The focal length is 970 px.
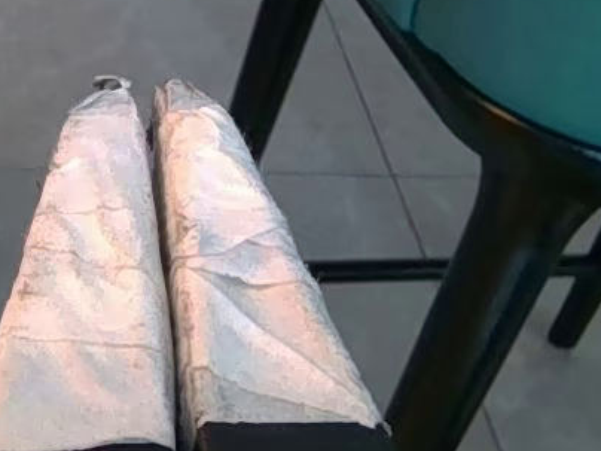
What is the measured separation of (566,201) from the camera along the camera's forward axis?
425 mm

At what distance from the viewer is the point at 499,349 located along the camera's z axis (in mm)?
482

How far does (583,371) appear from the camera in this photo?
3.484 ft

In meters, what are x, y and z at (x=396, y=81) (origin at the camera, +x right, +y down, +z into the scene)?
(0.126, -0.202, 1.392)

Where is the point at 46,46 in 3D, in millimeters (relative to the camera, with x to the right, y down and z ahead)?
(-353, -251, 1304)

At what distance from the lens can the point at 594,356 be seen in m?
1.082

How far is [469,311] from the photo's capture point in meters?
0.467

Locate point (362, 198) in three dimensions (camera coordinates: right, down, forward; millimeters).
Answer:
(67, -33, 1192)

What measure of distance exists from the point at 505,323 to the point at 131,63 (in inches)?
37.23

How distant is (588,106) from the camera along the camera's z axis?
1.160 feet

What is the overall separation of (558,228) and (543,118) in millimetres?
81

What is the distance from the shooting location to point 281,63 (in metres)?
0.696

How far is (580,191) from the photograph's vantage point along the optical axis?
389 millimetres

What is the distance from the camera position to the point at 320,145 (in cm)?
125.5
